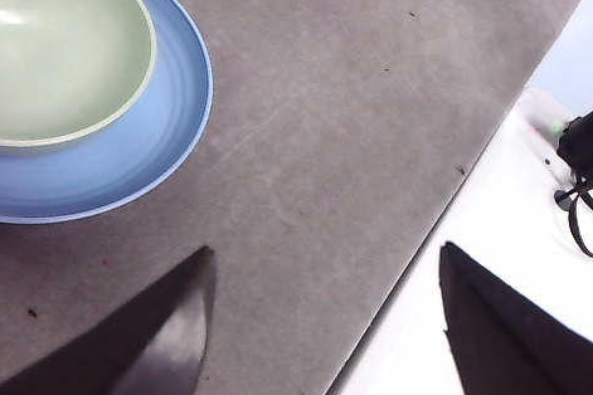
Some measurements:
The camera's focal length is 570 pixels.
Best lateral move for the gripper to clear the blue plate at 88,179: right.
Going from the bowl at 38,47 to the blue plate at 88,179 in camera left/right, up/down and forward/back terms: 4.1 centimeters to the right, 7.4 centimeters down and 2.9 centimeters back.
